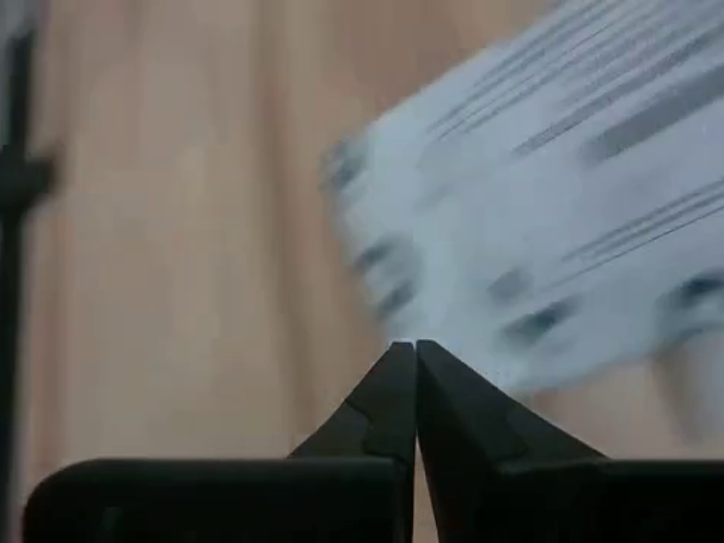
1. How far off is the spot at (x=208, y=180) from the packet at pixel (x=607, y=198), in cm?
Approximately 17.1 cm.
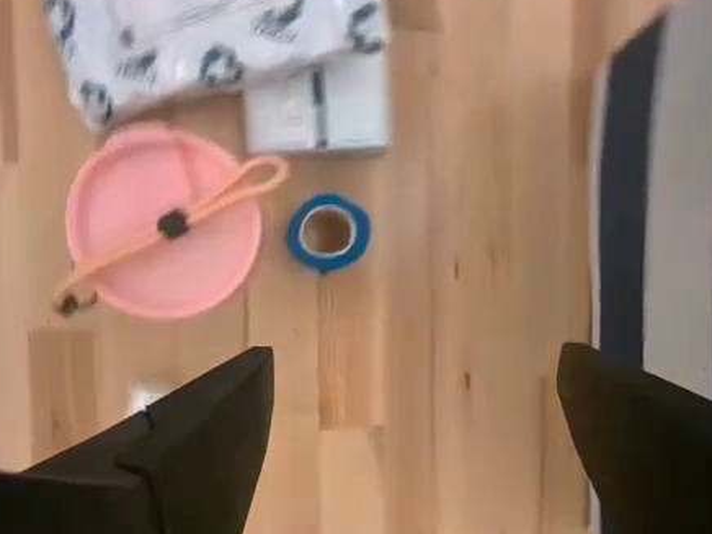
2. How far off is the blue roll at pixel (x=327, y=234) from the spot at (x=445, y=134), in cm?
Approximately 11.0 cm.
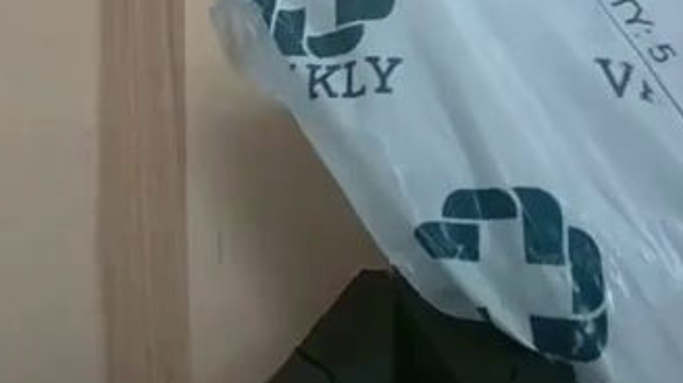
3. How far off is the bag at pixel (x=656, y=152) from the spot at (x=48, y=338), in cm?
Approximately 8.4 cm.
